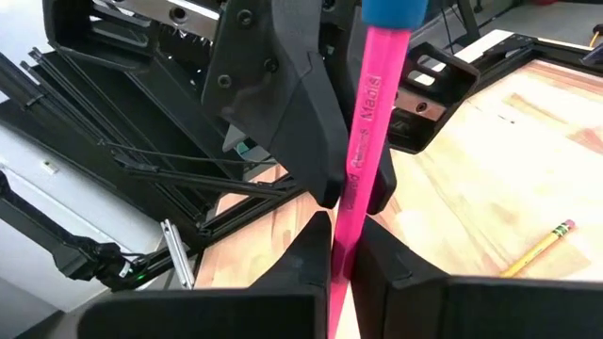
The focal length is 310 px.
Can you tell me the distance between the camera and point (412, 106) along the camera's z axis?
0.16 meters

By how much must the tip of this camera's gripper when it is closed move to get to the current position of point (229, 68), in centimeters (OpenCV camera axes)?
(-3.9, -5.6, 0.3)

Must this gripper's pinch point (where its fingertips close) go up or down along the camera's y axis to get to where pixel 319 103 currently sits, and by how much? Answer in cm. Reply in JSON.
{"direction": "up", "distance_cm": 3.7}

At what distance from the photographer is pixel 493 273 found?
297 mm

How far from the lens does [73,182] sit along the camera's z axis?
9.330 feet

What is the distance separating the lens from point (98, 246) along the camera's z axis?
2.274 ft

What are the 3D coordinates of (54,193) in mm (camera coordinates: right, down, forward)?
(-2222, 203, 2654)

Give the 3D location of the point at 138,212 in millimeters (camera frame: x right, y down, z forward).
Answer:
(-1838, 457, 3305)

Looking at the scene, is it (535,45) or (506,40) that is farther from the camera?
(506,40)

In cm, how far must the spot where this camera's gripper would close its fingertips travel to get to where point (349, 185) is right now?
3.4

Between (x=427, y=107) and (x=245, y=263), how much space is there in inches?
18.44

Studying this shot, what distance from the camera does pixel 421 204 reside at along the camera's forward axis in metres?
0.41

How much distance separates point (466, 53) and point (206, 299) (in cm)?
75.9

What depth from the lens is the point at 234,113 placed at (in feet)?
0.39

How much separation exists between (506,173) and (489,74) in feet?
0.78

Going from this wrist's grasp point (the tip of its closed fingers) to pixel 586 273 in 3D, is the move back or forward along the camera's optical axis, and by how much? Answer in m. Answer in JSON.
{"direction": "forward", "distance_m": 0.146}

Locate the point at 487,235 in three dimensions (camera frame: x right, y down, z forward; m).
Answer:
(0.196, 0.071, 0.328)

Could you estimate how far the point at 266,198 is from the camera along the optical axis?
2.028 ft

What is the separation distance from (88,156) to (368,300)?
0.62 metres

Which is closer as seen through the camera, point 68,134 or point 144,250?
point 68,134

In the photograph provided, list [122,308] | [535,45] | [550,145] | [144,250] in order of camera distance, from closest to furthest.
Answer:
[122,308] → [550,145] → [535,45] → [144,250]

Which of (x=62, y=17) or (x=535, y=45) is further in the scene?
(x=535, y=45)

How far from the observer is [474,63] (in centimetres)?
56.9

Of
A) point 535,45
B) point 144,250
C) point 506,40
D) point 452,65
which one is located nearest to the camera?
point 452,65

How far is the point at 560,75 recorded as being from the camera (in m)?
0.44

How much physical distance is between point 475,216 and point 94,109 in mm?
2907

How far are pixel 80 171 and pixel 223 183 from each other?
3067 mm
